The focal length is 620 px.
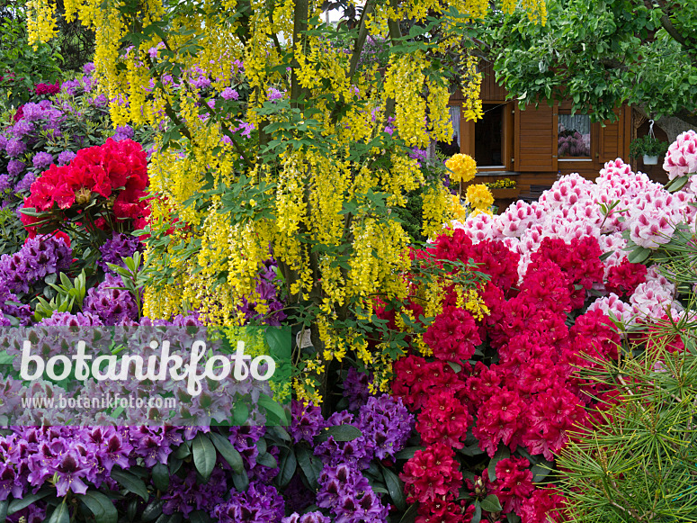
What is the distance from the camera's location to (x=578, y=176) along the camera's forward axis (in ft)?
11.4

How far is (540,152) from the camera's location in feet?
45.2

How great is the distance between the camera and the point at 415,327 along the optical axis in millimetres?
2219

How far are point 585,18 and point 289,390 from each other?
5430 mm

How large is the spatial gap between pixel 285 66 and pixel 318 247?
1.89ft

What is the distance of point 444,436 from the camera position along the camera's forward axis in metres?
2.06

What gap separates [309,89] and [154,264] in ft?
2.47

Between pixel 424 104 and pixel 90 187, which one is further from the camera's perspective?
pixel 90 187

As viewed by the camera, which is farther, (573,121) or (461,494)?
(573,121)

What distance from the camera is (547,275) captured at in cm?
248

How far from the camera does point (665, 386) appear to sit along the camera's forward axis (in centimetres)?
143

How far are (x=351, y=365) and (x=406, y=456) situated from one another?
427 millimetres

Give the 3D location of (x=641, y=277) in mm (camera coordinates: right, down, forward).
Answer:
(1205, 67, 2486)

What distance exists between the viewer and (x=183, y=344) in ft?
6.34

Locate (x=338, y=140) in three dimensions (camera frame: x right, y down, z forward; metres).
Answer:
(-0.03, -0.39, 2.03)

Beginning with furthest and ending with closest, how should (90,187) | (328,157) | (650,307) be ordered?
(90,187) → (650,307) → (328,157)

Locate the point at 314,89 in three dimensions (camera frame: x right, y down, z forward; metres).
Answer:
(-0.11, -0.56, 2.04)

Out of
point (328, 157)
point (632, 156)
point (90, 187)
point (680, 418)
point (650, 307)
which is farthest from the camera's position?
point (632, 156)

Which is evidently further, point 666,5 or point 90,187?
point 666,5

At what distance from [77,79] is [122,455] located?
474cm

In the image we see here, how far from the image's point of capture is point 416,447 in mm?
2154

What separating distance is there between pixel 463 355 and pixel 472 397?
167mm

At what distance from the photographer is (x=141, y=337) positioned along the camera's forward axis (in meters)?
1.95
